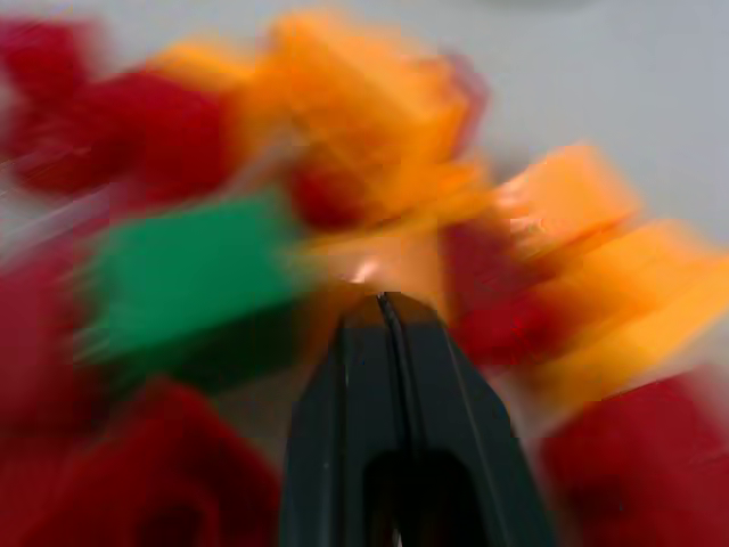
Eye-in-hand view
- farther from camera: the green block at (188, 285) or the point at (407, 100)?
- The point at (407, 100), by depth.
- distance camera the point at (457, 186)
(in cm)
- It's about 13.0 centimetres away.
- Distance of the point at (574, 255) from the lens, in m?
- Estimated at 0.120 metres.
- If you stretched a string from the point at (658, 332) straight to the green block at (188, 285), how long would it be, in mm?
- It comes to 107 millimetres.
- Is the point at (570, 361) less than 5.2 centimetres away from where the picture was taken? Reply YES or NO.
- NO
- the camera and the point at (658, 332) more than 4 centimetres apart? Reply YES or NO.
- YES
